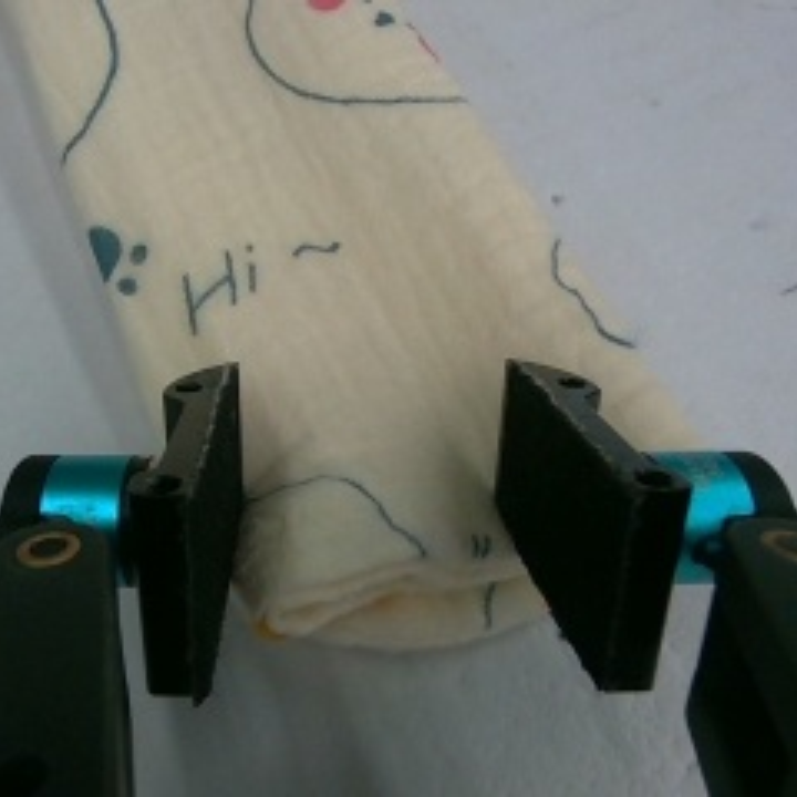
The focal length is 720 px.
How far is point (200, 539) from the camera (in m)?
0.072
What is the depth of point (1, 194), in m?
0.142
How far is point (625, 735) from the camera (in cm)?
9.7
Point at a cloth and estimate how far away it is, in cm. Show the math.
Position in the image: (327, 250)
Endpoints: (138, 372), (520, 187)
Apparent size = √((520 − 138)² + (372 − 187)²) = 424 px
Actual size ≈ 7.1 cm
Depth = focal length × actual size / apparent size = 720 × 7.1 / 424 = 12.1 cm
